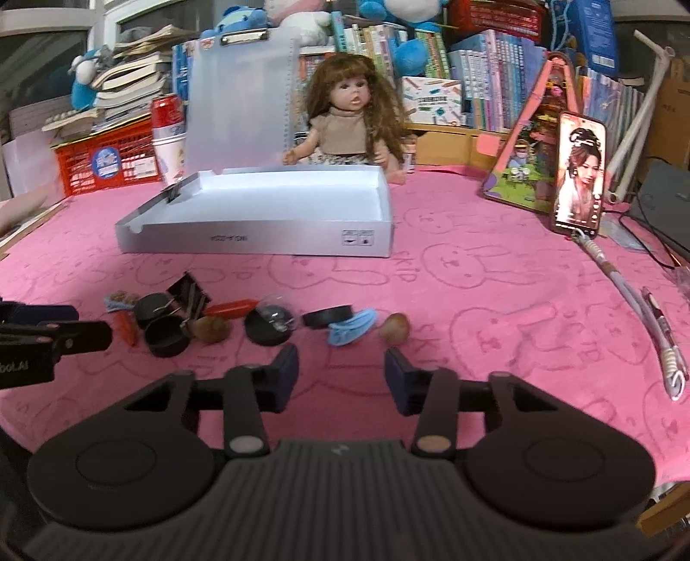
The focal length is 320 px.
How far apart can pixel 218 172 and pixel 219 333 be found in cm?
37.3

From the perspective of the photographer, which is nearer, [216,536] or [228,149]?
[216,536]

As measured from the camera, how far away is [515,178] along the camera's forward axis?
1.365ft

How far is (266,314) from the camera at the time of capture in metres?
0.202

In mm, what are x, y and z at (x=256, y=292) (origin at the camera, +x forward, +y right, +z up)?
(249, -67, -13)

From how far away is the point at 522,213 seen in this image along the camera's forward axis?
1.349 ft

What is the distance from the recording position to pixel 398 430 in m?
0.148

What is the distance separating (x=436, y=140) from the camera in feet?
1.882

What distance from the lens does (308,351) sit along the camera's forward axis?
197 millimetres

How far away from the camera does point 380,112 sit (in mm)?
496

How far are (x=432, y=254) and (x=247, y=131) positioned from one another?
42.9 centimetres

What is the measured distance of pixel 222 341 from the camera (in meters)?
0.201

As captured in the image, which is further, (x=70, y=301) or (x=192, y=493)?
(x=70, y=301)

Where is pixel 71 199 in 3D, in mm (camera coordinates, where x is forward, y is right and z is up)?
(562, -661, 185)

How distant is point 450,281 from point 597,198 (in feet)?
0.911

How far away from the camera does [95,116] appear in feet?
1.602

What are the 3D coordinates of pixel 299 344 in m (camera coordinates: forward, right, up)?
(0.201, -0.027, -0.044)

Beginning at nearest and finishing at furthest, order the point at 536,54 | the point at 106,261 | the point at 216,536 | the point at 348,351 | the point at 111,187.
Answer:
the point at 216,536
the point at 348,351
the point at 106,261
the point at 536,54
the point at 111,187

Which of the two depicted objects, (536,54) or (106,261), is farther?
(536,54)

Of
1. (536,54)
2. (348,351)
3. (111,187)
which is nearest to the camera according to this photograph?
(348,351)

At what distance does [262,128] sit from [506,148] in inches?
16.38

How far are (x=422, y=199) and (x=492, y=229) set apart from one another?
0.392ft

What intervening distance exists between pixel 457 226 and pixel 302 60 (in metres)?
0.449
